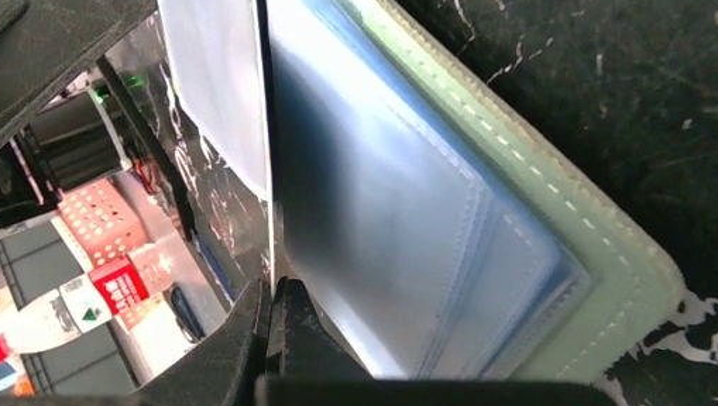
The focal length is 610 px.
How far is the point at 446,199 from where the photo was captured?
0.309 ft

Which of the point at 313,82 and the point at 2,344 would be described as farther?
the point at 2,344

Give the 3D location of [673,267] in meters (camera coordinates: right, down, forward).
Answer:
(0.034, 0.007, 0.070)

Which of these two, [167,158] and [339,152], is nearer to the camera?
[339,152]

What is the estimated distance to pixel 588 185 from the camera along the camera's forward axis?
0.247 ft

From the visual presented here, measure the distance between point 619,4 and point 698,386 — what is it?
4.8 centimetres

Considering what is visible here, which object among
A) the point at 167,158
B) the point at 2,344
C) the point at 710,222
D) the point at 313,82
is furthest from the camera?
the point at 2,344

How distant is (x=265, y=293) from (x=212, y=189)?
165 millimetres

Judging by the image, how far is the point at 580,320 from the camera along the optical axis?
0.082m

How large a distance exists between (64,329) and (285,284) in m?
0.653

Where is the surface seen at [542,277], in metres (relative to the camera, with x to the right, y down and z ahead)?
(0.024, 0.010, 0.082)

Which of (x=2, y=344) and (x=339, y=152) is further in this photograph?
(x=2, y=344)

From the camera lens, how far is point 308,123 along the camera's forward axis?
0.402 feet

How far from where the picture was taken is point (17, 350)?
66.7cm

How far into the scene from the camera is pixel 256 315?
11.1 centimetres

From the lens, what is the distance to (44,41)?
0.173 meters

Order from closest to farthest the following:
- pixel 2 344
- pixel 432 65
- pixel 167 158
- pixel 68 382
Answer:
pixel 432 65, pixel 167 158, pixel 2 344, pixel 68 382

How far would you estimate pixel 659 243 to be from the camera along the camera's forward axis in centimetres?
7.4

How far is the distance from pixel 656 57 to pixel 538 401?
0.044 metres

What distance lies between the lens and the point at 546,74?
3.05 inches

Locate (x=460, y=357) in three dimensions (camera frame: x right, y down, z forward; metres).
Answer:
(0.018, 0.027, 0.109)

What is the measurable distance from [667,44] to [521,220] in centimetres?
2.8
